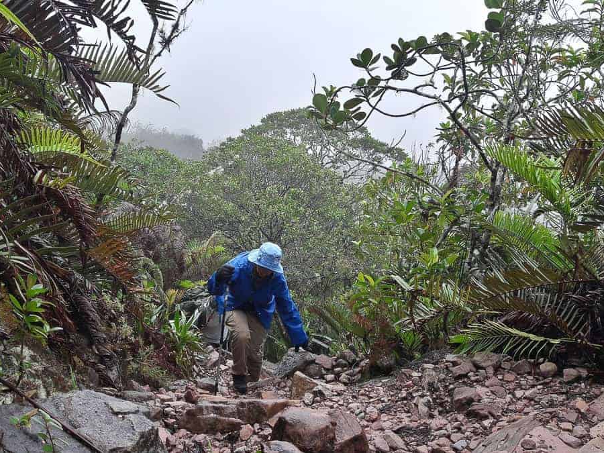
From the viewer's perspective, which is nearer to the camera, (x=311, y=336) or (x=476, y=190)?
(x=476, y=190)

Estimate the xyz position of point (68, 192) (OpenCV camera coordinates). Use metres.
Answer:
(-1.40, -0.20, 3.21)

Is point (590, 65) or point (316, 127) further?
point (316, 127)

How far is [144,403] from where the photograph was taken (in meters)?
3.11

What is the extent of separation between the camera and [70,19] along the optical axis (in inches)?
121

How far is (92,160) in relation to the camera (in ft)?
13.0

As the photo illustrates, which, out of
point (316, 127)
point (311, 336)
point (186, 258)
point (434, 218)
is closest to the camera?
point (434, 218)

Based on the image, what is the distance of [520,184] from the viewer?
6656mm

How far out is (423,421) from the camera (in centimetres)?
351

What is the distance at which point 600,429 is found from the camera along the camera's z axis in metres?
2.80

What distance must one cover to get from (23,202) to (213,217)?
44.3 ft

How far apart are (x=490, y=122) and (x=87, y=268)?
516 cm

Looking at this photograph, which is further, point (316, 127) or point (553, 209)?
point (316, 127)

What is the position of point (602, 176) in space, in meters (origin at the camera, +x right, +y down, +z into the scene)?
(2.17, -0.36, 4.07)

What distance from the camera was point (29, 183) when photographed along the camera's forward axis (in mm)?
3057

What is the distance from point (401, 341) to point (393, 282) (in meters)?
0.63

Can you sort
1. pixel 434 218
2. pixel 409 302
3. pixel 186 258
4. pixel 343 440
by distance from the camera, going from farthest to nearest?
pixel 186 258 → pixel 434 218 → pixel 409 302 → pixel 343 440

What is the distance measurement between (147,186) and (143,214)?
439 inches

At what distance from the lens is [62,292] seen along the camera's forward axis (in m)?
3.18

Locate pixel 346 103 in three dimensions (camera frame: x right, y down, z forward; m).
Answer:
(0.37, -1.04, 4.65)

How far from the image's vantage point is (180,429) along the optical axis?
293 cm

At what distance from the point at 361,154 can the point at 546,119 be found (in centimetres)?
2355

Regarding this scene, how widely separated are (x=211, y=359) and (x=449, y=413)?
415 cm
